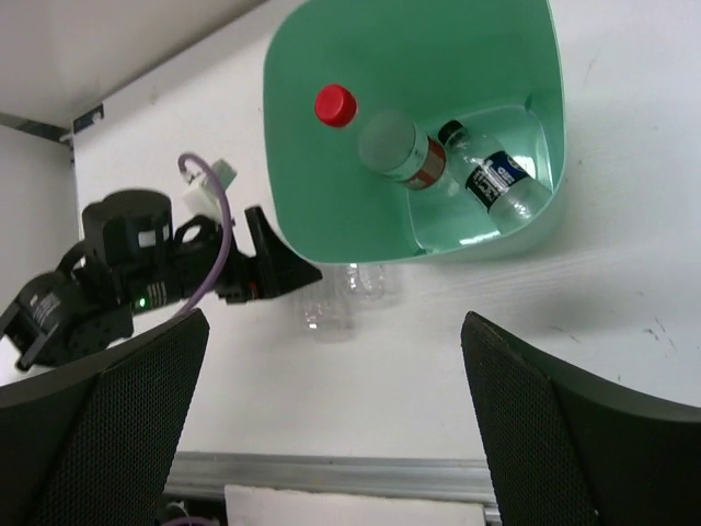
Prompt: which of pixel (322,24) and pixel (113,105) does the camera see from farther away
Response: Pixel (113,105).

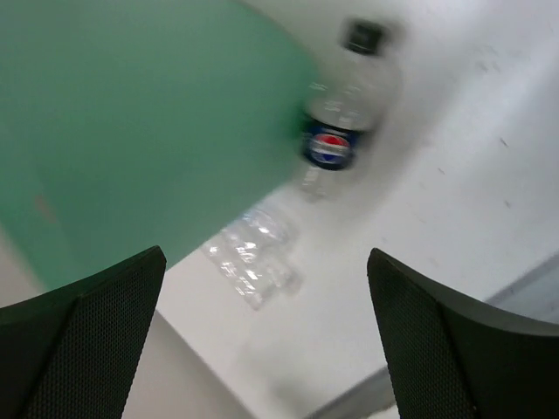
Prompt: which of pixel (253,81) and pixel (343,301) does the camera see from farther away
Response: Pixel (343,301).

